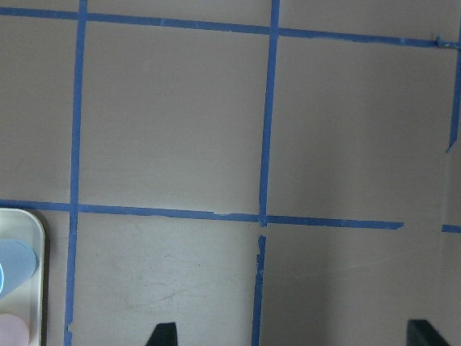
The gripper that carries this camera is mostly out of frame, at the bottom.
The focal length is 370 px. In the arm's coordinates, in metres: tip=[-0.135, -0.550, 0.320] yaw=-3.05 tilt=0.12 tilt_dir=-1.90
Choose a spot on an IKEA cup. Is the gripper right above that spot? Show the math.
IKEA cup: pixel (19, 261)
Where the gripper would land: (260, 239)
Gap right in the image ~ -0.277 m
Gap up in the image ~ -0.013 m
Image right, in the arm's axes = (cos(yaw), sin(yaw)) = (cos(-3.05), sin(-3.05)) = (-0.996, -0.091)
Image up, in the arm's axes = (-sin(yaw), cos(yaw)) = (0.091, -0.996)
Move = gap right * image right + gap up * image up = -0.277 * (-0.996, -0.091) + (-0.013) * (0.091, -0.996) = (0.275, 0.038) m
New position = tip + move = (-0.135, -0.550) + (0.275, 0.038) = (0.140, -0.512) m
Length of the move = sqrt(0.275**2 + 0.038**2) = 0.278 m
Lined up (within 0.02 m)? 0.278 >= 0.02, so no
